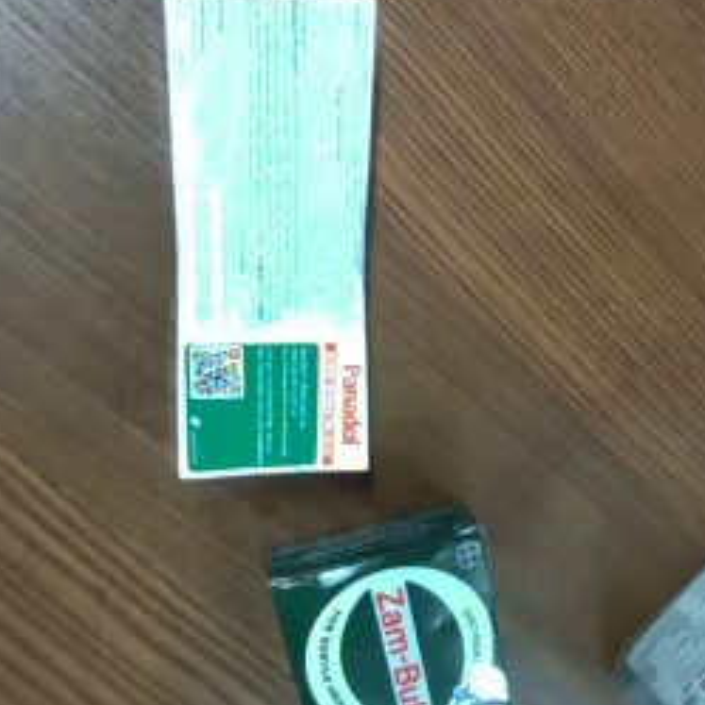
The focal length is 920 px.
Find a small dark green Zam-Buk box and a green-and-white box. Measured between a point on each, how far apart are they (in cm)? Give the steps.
Small dark green Zam-Buk box: at (383, 590), depth ≈ 25.7 cm
Green-and-white box: at (270, 49), depth ≈ 21.9 cm
Difference in the image plane ≈ 13.8 cm
Depth difference = 25.7 − 21.9 = 3.8 cm
Straight-line distance = √(difference in the image plane² + depth difference²) = √(13.8² + 3.8²) = 14.3 cm
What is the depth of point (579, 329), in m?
0.279
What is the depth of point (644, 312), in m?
0.282
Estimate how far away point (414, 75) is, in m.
0.254
